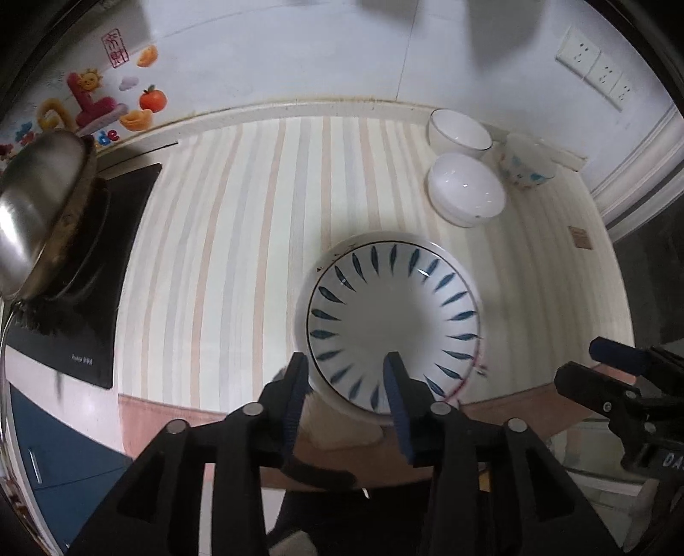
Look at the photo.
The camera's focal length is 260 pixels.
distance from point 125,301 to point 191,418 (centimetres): 19.4
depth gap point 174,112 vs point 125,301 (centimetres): 5.0
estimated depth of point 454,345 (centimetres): 25.8
